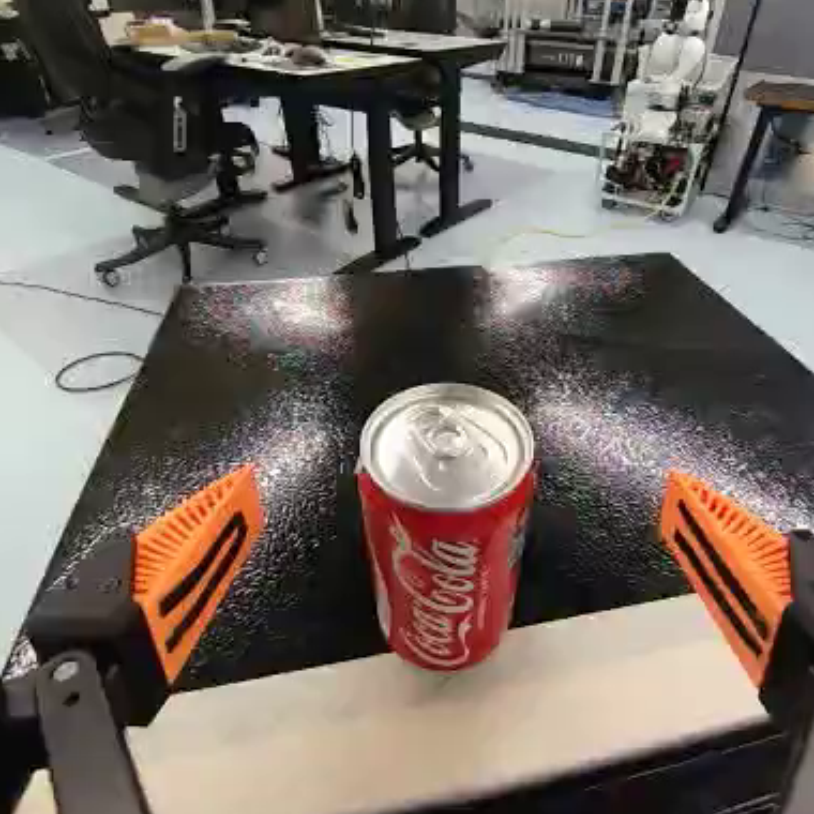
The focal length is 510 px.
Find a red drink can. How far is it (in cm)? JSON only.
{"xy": [446, 459], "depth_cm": 15.6}
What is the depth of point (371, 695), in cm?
19.4
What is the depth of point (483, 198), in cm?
296.1
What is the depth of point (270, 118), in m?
4.096
